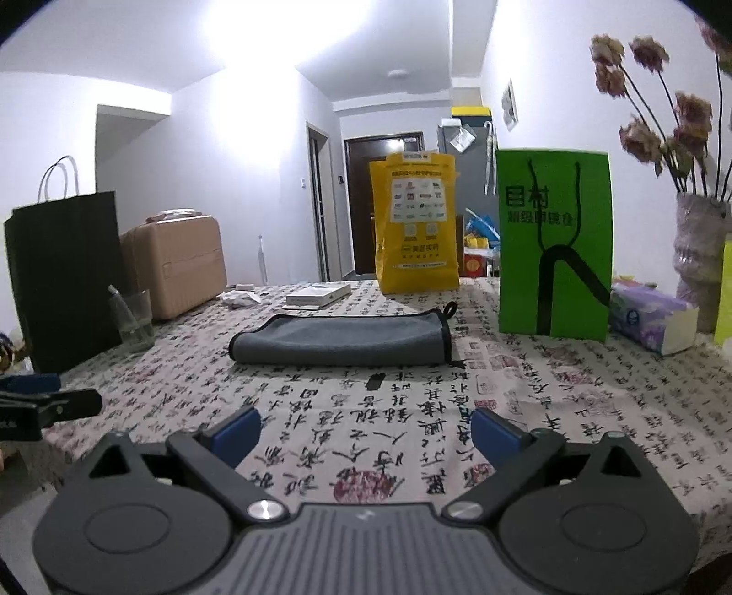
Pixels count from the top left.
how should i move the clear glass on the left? gently, keeping it upright
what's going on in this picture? a gripper is facing a table with a patterned cloth, with various bags, a grey piece of fabric and some flowers on it in a white-walled room.
In this picture, how far from the camera is the tissue pack at (650,321) (cm)? 35.1 centimetres
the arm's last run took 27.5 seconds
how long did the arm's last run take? it took 27.5 seconds.
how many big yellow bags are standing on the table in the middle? just one
